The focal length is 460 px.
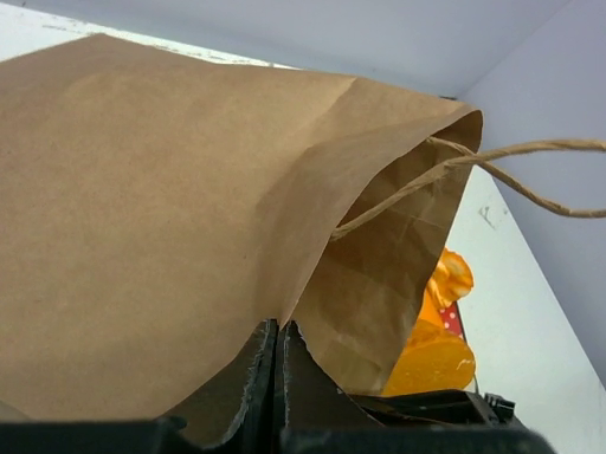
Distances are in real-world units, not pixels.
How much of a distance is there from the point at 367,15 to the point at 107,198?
23.55 inches

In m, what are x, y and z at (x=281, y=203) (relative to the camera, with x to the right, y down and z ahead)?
(-0.009, -0.009, 0.190)

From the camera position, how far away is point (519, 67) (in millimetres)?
881

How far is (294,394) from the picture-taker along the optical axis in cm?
8.4

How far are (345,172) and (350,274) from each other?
83 millimetres

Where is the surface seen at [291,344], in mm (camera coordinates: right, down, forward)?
(-3, 30, 115)

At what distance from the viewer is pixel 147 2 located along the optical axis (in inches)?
21.43

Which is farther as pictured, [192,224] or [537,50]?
[537,50]

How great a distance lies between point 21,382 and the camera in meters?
0.156

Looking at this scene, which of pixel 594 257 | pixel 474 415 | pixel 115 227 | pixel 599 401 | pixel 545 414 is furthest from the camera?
pixel 594 257

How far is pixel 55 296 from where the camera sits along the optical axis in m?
0.170

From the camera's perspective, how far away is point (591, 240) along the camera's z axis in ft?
2.565

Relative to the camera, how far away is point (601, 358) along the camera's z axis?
766mm

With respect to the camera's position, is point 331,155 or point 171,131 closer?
point 331,155

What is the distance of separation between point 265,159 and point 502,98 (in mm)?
841

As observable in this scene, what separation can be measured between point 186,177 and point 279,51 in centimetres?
54.3

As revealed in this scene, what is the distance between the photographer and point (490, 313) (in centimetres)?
65.2

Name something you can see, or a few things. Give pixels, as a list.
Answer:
- paper [102, 196]
- looped string handle [569, 185]
